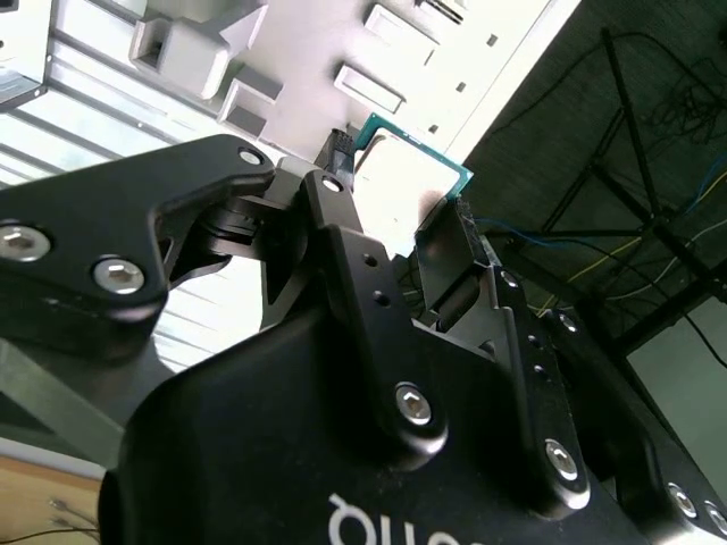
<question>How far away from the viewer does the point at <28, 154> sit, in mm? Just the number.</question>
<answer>398</answer>
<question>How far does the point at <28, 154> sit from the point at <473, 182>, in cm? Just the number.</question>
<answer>110.1</answer>
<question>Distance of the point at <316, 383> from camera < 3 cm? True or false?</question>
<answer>false</answer>
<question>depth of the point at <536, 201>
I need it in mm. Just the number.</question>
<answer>1330</answer>
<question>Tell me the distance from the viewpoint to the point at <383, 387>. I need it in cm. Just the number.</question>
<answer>6.9</answer>
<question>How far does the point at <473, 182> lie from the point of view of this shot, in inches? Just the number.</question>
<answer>51.0</answer>
